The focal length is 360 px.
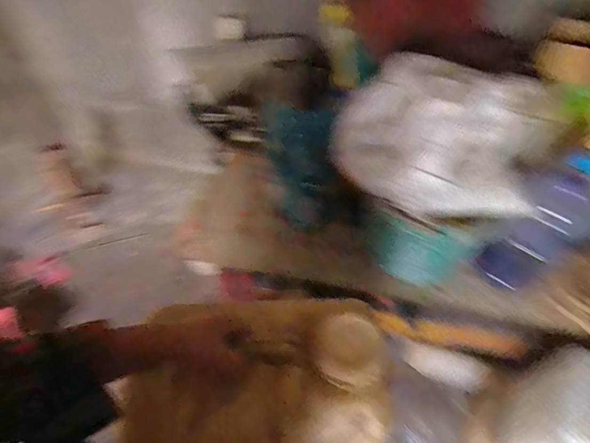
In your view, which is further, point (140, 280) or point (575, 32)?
point (140, 280)

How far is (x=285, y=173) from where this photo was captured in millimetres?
1058

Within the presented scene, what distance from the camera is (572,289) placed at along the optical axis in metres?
0.874

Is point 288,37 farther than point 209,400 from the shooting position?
Yes

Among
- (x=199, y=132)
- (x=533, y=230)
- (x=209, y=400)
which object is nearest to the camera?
(x=209, y=400)

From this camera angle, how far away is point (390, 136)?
2.512 ft

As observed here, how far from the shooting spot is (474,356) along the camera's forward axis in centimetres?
120.1

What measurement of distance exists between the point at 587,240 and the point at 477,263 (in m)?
0.243

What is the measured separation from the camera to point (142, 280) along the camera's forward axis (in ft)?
5.200

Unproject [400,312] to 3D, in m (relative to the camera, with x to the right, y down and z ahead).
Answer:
(0.328, 0.282, 1.105)

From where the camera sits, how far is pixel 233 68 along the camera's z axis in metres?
1.227

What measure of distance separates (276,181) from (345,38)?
54.9 cm

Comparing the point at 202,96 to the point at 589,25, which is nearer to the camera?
the point at 589,25

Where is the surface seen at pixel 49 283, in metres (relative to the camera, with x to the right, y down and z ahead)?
(-0.998, 0.253, 1.453)

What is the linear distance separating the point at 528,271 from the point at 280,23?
107.9cm

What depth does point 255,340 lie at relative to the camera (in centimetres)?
44.9

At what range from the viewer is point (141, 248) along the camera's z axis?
1.554m

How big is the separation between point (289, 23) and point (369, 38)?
282 mm

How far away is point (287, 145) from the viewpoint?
1.034 metres

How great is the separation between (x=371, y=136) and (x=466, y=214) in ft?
0.935

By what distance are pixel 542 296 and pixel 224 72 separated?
1165mm

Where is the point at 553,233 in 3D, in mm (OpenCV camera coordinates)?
(640, 30, 882)

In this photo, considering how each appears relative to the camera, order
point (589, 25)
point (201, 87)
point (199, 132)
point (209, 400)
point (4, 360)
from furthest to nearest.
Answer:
point (199, 132)
point (201, 87)
point (589, 25)
point (209, 400)
point (4, 360)
